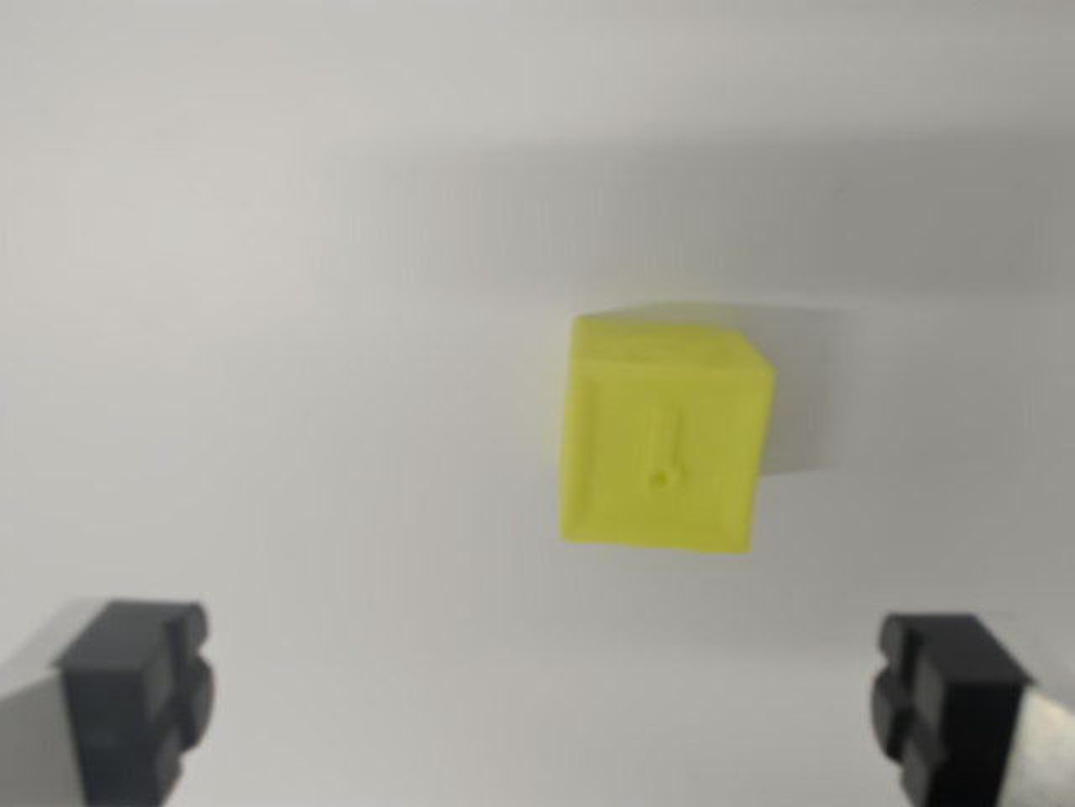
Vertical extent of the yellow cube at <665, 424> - 0.05 m
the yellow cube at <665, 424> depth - 0.23 m
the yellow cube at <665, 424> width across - 0.05 m
